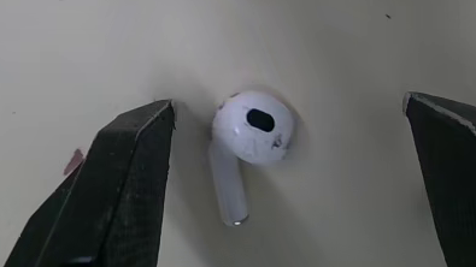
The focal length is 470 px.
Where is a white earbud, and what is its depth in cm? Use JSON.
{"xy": [253, 126], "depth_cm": 10.1}
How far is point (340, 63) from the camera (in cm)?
10.4
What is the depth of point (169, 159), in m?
0.104
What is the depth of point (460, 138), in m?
0.080
